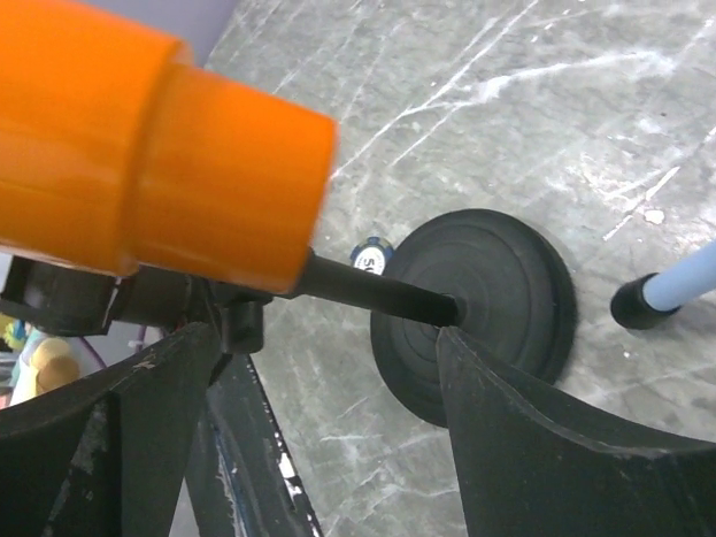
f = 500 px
Side of the poker chip @ (370,255) with respect to the end effector: left or right?

right

